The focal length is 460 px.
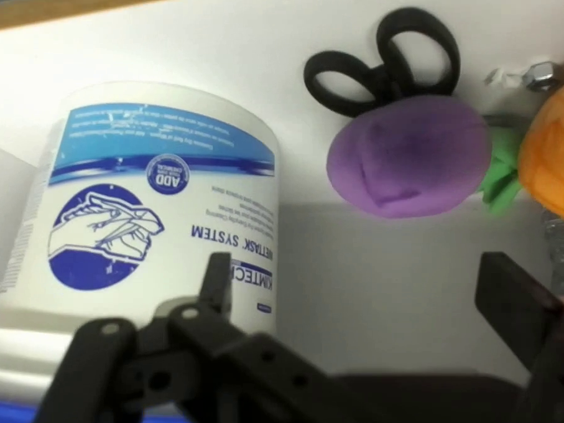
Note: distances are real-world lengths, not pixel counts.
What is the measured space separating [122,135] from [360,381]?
8.16 inches

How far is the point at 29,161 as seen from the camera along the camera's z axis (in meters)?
0.41

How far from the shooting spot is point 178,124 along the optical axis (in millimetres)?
261

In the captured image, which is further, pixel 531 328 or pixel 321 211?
pixel 321 211

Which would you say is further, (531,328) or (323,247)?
(323,247)

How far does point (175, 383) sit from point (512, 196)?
0.22 metres

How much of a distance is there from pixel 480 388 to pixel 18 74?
0.29m

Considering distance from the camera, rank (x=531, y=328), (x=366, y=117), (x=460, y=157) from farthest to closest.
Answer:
1. (x=366, y=117)
2. (x=460, y=157)
3. (x=531, y=328)

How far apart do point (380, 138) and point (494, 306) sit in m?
0.10

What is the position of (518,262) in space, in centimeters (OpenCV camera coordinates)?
(18.3, 3.9, 36.2)

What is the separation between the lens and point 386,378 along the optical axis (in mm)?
96

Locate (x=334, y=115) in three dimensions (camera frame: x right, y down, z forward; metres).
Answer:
(0.033, -0.060, 0.288)

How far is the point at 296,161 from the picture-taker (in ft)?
1.18

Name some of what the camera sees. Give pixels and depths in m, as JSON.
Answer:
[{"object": "white tub", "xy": [150, 203], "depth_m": 0.242}, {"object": "purple plush toy", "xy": [408, 157], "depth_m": 0.217}]

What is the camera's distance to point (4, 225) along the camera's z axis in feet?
1.26

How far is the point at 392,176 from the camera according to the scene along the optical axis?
0.727ft

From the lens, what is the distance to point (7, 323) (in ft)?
0.75

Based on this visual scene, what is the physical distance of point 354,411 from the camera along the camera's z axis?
0.07 meters
